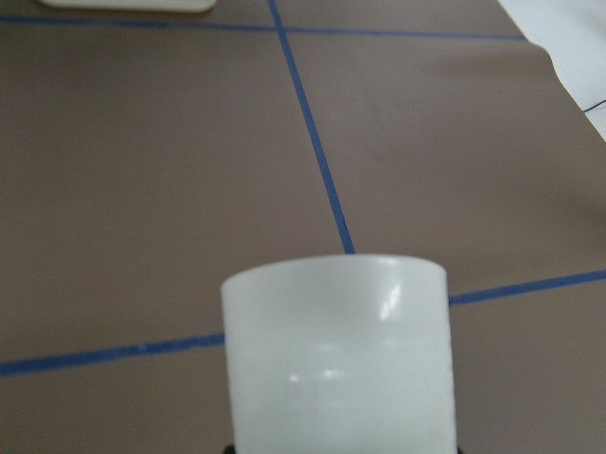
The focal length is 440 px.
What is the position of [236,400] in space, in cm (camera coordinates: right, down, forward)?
(-1.9, 4.8, 12.1)

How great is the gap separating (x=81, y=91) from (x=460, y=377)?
45.2cm

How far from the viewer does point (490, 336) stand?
1.277 feet

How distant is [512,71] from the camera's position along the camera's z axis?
624 mm

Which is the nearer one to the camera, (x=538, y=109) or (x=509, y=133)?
(x=509, y=133)

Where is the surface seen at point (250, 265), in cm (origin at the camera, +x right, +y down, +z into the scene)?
(-4.7, 3.5, 38.0)

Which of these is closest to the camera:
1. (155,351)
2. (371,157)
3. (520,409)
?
(155,351)

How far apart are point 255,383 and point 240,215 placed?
0.30 m

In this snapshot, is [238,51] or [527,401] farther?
[238,51]

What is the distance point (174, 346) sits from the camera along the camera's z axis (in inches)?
13.03

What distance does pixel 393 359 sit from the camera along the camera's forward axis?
0.11 metres

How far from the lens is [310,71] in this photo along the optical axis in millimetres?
535

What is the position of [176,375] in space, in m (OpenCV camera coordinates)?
(-0.093, 0.110, 0.320)

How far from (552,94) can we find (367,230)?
1.286ft

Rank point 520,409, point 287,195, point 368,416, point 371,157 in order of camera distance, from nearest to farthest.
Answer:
point 368,416 < point 520,409 < point 287,195 < point 371,157

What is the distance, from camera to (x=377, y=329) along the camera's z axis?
107mm

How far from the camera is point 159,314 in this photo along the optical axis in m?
0.34

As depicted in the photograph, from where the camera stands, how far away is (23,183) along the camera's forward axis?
0.38 meters

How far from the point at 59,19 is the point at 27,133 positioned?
0.18 meters

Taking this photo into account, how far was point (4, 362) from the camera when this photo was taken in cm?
30.2

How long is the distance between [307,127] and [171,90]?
0.497 ft

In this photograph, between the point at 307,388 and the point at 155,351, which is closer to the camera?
the point at 307,388

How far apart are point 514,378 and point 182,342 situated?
278 mm
